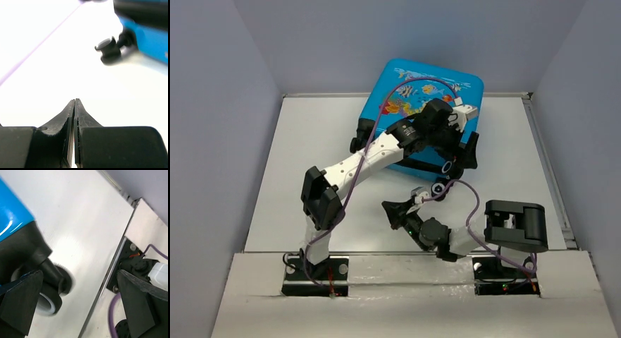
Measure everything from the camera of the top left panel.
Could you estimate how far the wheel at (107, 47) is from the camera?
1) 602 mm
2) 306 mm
2) 306 mm
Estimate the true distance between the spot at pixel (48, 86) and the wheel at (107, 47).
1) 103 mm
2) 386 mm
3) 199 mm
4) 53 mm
3) 199 mm
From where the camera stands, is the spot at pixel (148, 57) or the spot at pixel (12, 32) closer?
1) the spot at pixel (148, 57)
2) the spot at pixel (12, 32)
1) the spot at pixel (148, 57)
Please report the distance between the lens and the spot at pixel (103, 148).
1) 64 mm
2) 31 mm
2) 31 mm
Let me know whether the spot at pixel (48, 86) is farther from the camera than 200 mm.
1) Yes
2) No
1) Yes
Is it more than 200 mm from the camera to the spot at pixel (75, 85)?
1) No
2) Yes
2) Yes
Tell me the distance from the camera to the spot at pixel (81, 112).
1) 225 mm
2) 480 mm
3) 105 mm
3) 105 mm
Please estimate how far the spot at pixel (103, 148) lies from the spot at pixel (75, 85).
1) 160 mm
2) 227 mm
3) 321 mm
3) 321 mm
